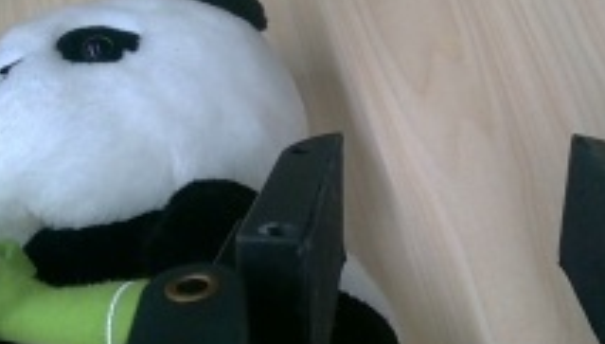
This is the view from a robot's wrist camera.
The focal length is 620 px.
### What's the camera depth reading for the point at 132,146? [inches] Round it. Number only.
8

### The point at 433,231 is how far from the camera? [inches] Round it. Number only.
10

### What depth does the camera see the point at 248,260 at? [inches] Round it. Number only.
3

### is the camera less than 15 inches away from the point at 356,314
yep

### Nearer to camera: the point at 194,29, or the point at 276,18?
point at 194,29

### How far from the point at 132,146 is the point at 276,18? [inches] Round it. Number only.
6

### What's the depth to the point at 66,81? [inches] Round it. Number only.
8

